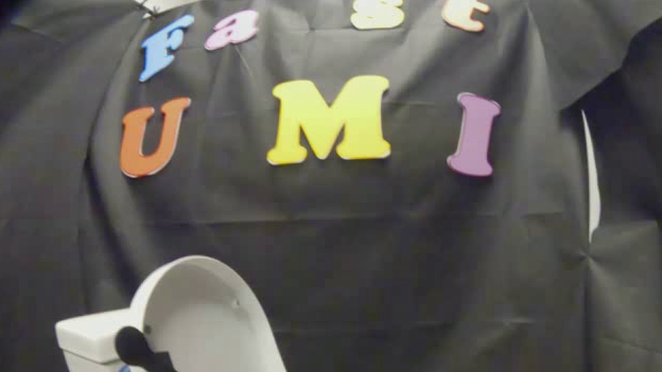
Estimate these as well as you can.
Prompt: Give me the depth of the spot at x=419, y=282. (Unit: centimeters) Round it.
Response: 100cm

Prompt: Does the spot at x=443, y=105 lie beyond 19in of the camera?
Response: yes

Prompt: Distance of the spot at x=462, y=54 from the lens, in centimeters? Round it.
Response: 113cm

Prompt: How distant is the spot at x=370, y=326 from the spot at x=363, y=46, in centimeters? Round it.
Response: 115cm

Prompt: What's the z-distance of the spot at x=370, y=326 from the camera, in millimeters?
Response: 995mm

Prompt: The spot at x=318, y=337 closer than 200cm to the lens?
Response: yes

